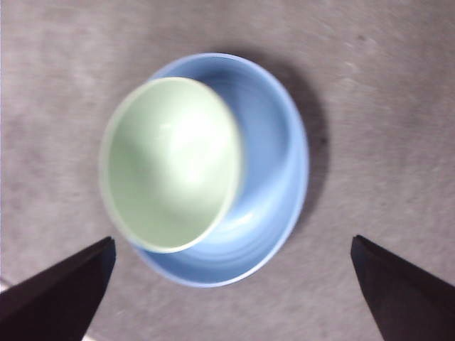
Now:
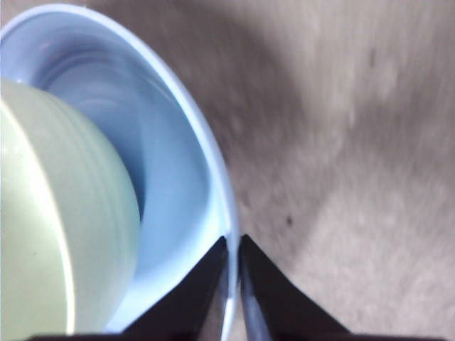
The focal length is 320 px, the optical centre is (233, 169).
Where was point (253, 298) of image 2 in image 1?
on the gripper
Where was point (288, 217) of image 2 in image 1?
[323, 138]
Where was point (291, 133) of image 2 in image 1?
[321, 85]
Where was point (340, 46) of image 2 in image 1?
[344, 33]
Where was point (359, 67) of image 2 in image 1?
[355, 42]
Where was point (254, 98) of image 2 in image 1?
[298, 70]
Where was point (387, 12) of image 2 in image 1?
[366, 13]
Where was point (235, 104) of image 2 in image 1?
[287, 75]
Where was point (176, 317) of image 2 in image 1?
on the gripper
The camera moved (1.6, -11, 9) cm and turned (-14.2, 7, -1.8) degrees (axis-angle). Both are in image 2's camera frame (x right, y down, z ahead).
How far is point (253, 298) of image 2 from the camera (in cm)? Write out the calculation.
In image 1: it moves with the camera, so can't triangulate
Estimated depth ≈ 8.8 cm
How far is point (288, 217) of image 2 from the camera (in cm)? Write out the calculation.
In image 1: (323, 138)
Lens distortion: small
Corrected for the turn = (323, 138) rotated by (14.2, -7, 1.8) degrees = (288, 59)
Disparity in y = 59 - 217 = -158 px
Pixels from centre = 59 - 169 = -110 px
Depth = (focal length · move down - pixels from centre · move ahead) / disparity = (320 · (-11) - (-110) · 9) / (-158) = (-3520 - (-990)) / (-158) = -2530 / (-158) = 16.0 cm
